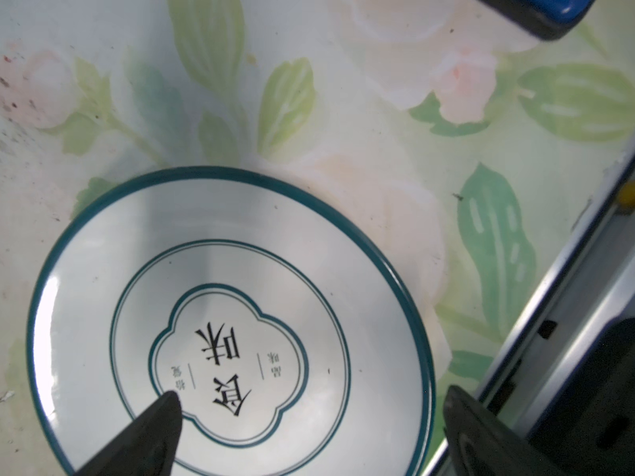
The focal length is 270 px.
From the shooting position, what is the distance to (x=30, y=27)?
0.381 feet

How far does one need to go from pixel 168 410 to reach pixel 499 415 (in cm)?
14.0

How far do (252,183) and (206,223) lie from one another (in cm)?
2.7

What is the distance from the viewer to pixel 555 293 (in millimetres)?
116

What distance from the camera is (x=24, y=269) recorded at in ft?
0.431

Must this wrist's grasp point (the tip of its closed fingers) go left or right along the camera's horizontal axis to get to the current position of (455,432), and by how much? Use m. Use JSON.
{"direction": "right", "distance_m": 0.048}

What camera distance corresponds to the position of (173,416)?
0.278 ft

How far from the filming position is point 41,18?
0.116m

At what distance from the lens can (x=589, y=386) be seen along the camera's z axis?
111 mm

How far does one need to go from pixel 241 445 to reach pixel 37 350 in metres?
0.104

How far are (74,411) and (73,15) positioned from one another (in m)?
0.169

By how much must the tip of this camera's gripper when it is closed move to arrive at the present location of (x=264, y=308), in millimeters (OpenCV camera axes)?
(-20, -23, 32)

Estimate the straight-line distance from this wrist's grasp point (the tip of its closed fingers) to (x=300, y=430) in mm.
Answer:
52

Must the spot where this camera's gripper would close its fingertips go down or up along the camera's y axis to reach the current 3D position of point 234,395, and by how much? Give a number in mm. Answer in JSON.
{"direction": "down", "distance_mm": 20}

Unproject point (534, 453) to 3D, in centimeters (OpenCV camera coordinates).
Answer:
(5.3, 5.0, 6.6)

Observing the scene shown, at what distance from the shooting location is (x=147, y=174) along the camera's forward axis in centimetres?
12.0

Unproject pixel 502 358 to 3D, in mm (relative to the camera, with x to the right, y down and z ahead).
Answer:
(82, 51, 121)

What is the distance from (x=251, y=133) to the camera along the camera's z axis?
116 mm

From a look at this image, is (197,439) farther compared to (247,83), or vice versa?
(197,439)

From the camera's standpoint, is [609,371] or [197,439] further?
[197,439]

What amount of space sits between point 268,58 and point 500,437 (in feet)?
0.465

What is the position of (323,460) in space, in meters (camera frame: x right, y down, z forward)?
(0.003, 0.103, 0.128)

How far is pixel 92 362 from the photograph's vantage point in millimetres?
125

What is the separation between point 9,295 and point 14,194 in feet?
0.166
